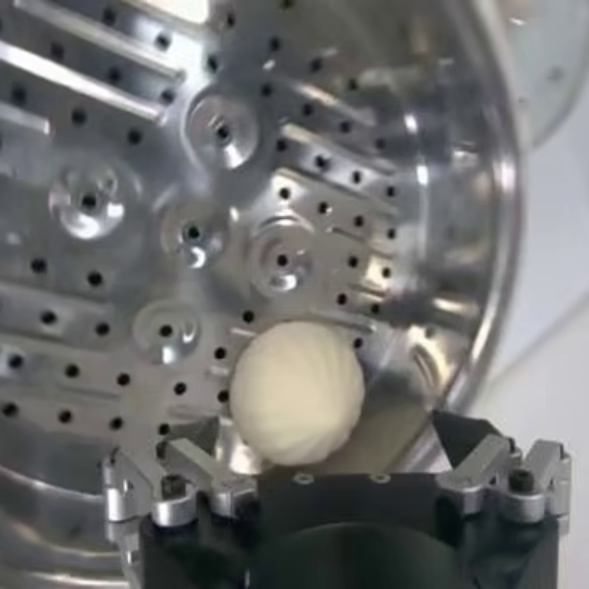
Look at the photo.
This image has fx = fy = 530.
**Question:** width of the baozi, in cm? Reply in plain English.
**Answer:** For the baozi, the width is 7.2 centimeters.

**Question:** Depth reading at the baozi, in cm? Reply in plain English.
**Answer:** The baozi has a depth from the camera of 27.4 centimeters.

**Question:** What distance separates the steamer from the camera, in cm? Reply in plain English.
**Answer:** The camera is separated from the steamer by 28.5 centimeters.

